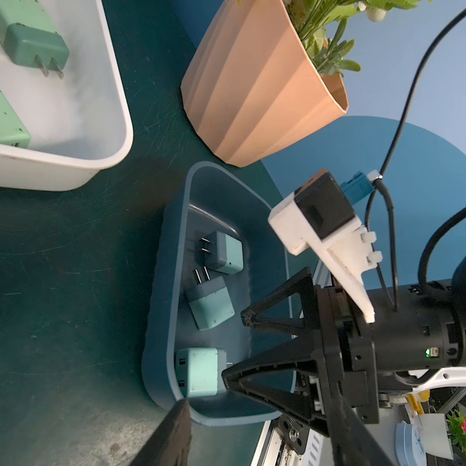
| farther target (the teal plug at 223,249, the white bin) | The teal plug |
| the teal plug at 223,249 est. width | 4.6cm |
